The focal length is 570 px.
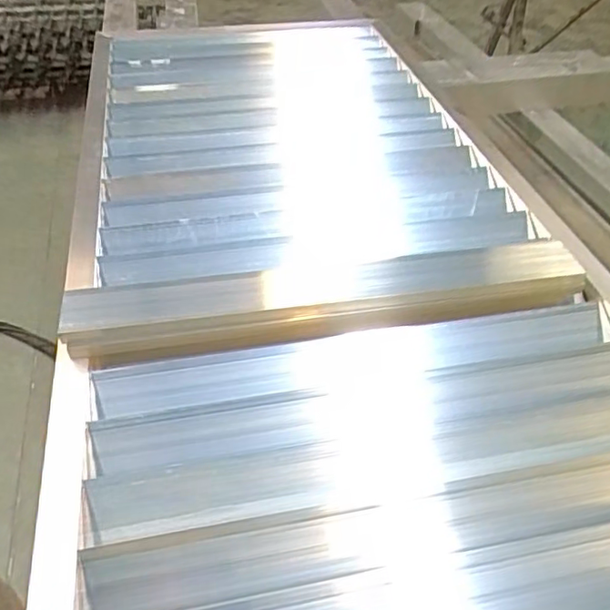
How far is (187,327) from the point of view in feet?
2.36

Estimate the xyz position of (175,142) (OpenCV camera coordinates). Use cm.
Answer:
(-24.4, -30.5, 107.4)

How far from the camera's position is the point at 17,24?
94.47 inches

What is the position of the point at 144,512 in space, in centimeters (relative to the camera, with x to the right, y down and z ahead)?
(-16.9, 21.8, 60.1)

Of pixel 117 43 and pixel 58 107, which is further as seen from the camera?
pixel 58 107

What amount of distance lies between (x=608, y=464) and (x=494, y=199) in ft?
1.71

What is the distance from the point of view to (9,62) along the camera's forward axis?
2.47 m

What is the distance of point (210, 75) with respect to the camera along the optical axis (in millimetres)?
1273

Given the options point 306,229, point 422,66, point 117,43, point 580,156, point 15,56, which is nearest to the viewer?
point 306,229

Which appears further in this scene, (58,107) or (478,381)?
(58,107)

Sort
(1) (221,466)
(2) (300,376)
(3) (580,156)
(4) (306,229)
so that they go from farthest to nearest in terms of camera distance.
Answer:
(3) (580,156), (4) (306,229), (2) (300,376), (1) (221,466)

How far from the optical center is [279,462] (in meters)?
0.63

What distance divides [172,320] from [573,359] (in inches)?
20.88

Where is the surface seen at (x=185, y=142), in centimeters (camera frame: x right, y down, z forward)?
(-22.6, -30.6, 107.8)

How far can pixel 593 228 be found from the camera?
1.57 meters

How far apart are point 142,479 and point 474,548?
35.3 cm

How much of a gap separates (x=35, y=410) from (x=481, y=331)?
1.34 meters

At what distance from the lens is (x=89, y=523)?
59.2 cm

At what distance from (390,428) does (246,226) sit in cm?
41.7

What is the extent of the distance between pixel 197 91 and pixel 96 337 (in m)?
0.72

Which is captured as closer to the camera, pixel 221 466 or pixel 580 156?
pixel 221 466

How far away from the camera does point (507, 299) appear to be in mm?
820

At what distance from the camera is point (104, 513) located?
0.60 meters
